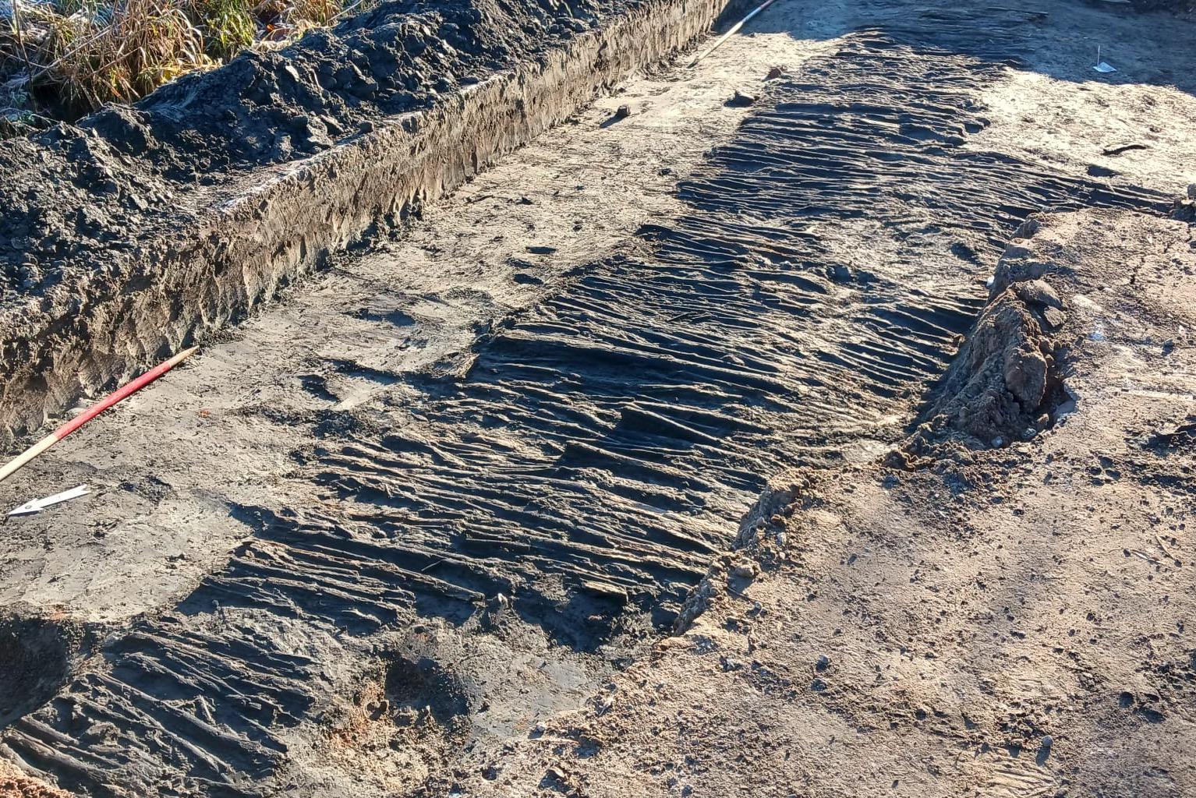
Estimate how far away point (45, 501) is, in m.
4.20
